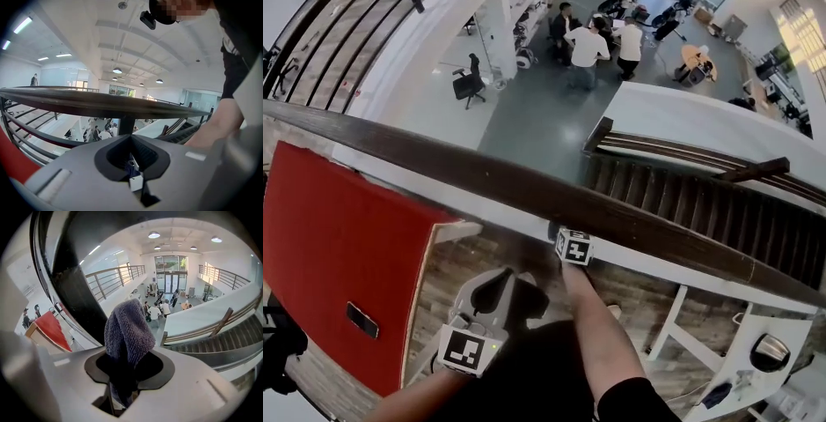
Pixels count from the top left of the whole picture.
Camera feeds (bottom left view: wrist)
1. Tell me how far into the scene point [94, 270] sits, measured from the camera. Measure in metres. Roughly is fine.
4.38 m
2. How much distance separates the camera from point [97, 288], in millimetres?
1538 mm
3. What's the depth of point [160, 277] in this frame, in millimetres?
5622 mm
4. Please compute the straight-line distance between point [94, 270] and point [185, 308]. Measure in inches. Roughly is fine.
305 in
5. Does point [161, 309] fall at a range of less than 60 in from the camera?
no
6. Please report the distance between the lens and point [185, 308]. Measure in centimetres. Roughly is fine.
320 cm
